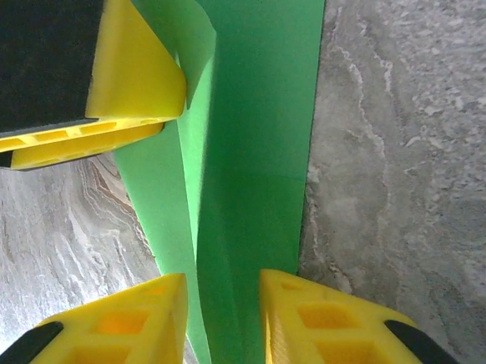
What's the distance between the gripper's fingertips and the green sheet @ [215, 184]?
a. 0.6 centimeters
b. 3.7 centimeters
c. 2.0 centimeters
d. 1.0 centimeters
b
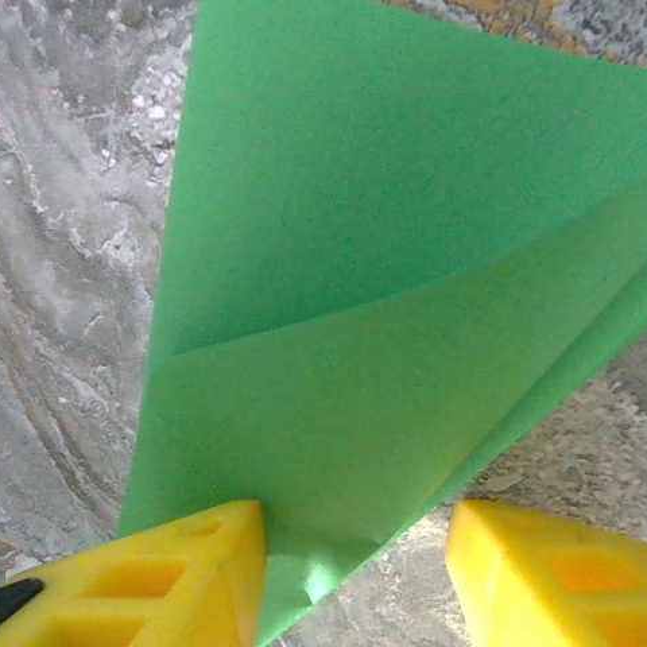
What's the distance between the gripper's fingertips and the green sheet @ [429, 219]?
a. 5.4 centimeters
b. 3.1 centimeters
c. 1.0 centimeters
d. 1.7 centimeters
a
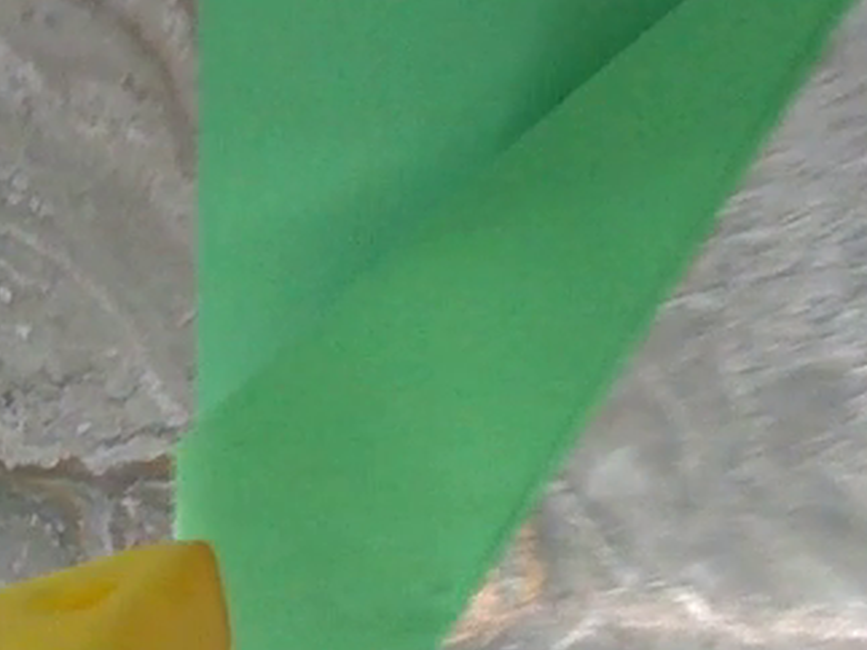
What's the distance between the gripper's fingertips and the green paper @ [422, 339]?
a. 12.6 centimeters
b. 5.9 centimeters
b
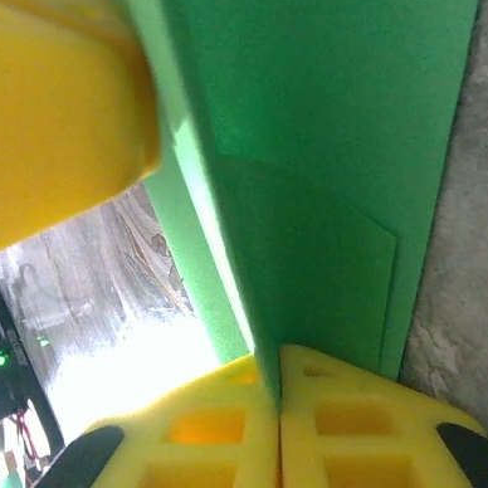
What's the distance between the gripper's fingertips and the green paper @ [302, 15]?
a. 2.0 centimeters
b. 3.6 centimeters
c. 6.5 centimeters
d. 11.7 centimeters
c
